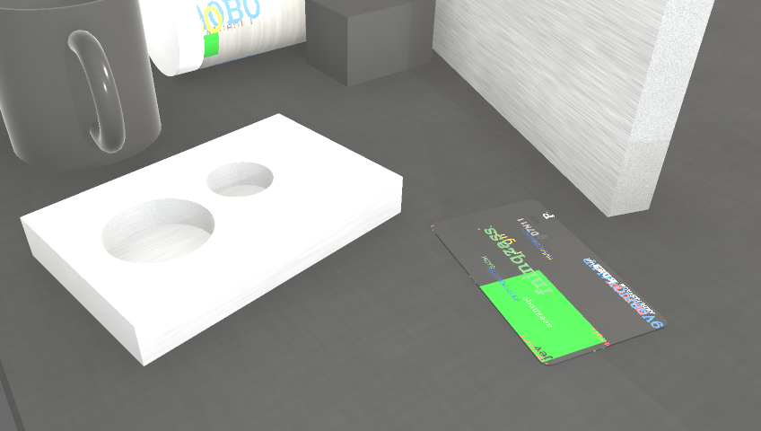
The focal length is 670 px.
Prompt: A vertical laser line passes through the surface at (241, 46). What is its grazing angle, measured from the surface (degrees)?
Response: 27

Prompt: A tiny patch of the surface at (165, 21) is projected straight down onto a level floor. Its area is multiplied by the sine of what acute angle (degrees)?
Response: 0

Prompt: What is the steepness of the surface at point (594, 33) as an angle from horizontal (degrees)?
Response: 90

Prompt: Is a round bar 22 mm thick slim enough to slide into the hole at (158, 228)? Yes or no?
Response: yes

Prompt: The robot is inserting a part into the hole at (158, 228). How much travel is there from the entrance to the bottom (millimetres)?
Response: 12

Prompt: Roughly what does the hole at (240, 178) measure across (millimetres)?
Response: 27

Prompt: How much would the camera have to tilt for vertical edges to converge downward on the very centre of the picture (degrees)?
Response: 55

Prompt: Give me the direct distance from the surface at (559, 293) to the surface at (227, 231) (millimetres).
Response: 126

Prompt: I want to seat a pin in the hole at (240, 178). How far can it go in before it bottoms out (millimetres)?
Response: 12

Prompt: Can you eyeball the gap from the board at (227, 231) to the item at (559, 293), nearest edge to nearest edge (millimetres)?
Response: 16

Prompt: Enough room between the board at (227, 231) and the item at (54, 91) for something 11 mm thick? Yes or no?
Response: yes

